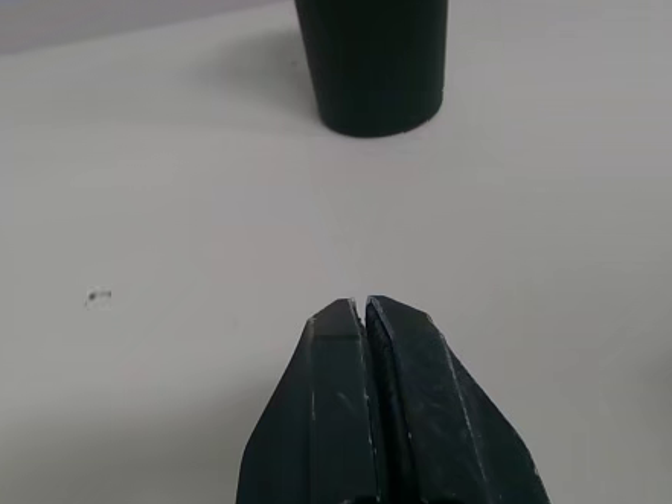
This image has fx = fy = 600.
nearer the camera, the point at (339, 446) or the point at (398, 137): the point at (339, 446)
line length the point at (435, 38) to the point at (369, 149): 6 centimetres
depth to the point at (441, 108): 29 centimetres
